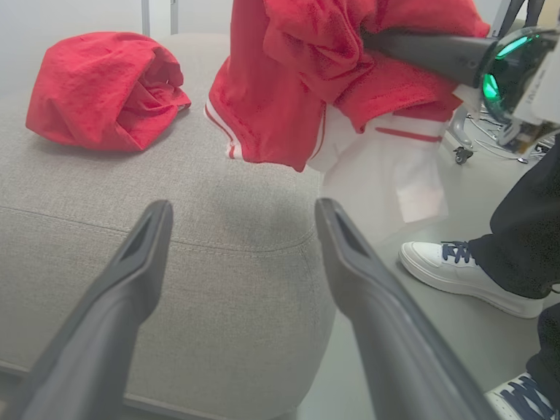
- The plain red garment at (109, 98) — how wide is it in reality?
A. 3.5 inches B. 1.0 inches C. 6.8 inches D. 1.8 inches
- C
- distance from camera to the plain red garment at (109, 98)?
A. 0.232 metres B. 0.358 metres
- B
